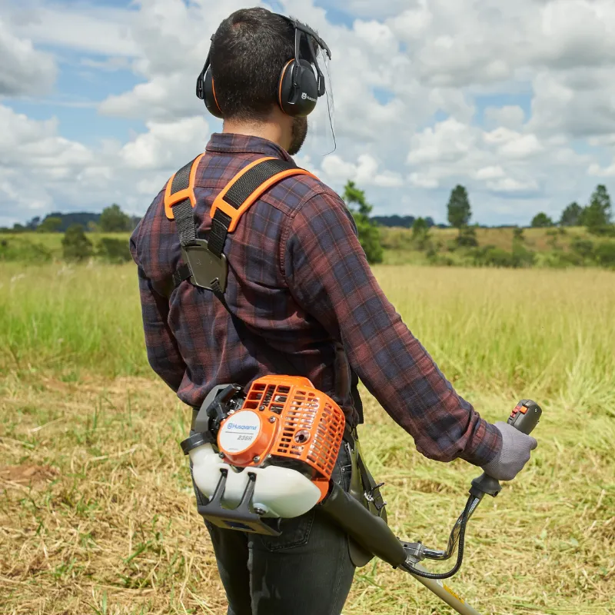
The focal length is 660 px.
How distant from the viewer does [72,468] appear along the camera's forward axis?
4066mm

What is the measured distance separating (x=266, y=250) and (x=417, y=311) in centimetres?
651

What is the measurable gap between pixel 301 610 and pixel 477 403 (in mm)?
4569

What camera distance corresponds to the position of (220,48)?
155 cm

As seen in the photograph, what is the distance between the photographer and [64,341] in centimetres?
730

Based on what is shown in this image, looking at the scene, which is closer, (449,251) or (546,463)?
(546,463)

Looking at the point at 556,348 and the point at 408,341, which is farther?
the point at 556,348

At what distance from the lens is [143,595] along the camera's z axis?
121 inches

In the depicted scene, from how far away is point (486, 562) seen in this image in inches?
138

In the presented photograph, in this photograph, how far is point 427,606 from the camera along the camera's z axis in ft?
10.0

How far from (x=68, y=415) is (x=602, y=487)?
12.9 ft

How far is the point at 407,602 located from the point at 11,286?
658cm

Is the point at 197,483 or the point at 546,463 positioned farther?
the point at 546,463

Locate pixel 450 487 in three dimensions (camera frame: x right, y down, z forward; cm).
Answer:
(94, 119, 439)

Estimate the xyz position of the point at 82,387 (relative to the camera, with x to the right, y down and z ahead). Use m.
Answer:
(-2.16, 0.77, 6.37)

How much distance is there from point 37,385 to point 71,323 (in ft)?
4.61

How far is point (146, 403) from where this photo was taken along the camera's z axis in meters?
5.86

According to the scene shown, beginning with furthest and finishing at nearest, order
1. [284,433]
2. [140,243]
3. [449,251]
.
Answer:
[449,251] → [140,243] → [284,433]

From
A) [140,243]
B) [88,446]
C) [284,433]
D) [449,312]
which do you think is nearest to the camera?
[284,433]

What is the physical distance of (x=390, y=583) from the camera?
3205mm

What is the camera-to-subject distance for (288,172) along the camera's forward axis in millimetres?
1466

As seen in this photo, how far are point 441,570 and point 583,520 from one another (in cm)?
93

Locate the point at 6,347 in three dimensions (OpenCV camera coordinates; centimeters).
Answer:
(-316, 42, 695)
